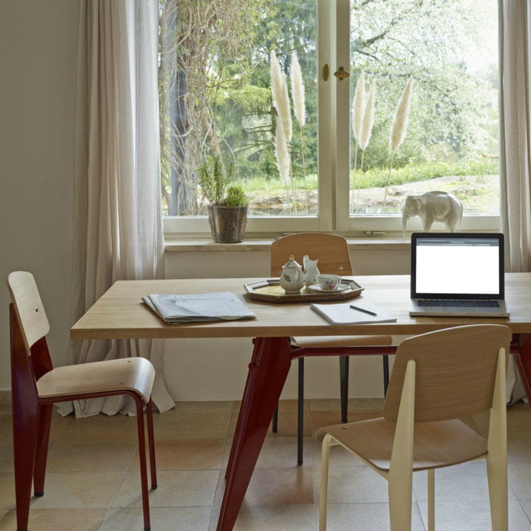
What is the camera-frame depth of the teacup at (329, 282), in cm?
237.9
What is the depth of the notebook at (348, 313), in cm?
212.7
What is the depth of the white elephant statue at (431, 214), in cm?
324.4
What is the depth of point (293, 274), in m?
2.35
